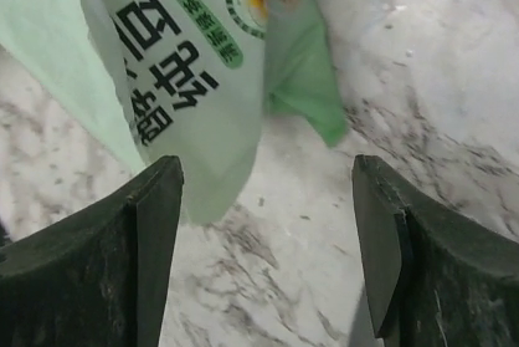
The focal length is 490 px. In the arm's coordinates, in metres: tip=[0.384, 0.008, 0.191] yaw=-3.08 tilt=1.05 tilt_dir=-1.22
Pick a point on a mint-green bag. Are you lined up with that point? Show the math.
Mint-green bag: pixel (162, 11)
Going straight down, the gripper lands at: (402, 157)
Offset right in the picture ≈ -0.077 m
Offset up in the picture ≈ 0.069 m
Picture right, in the arm's axes = (cos(yaw), sin(yaw)) = (cos(-3.08), sin(-3.08)) = (-0.998, -0.062)
Picture up, in the arm's axes = (-sin(yaw), cos(yaw)) = (0.062, -0.998)
Move = offset right × picture right + offset up × picture up = -0.077 × (-0.998, -0.062) + 0.069 × (0.062, -0.998) = (0.081, -0.064) m
New position = tip + move = (0.384, 0.008) + (0.081, -0.064) = (0.465, -0.056) m
Length of the move = √(0.081² + (-0.064)²) = 0.103 m
Lined up (within 0.02 m)? 0.103 ≥ 0.02, so no
